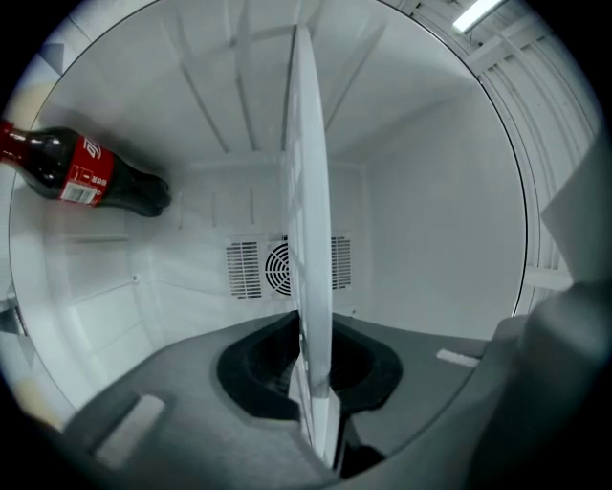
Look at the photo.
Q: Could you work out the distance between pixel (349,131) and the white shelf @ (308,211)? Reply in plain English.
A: My estimate is 15.6cm.
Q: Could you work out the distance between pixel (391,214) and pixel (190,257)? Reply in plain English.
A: My estimate is 30.7cm.
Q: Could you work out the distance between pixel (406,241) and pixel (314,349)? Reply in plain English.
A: My estimate is 16.6cm.
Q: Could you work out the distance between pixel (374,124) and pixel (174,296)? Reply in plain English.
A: My estimate is 38.1cm.
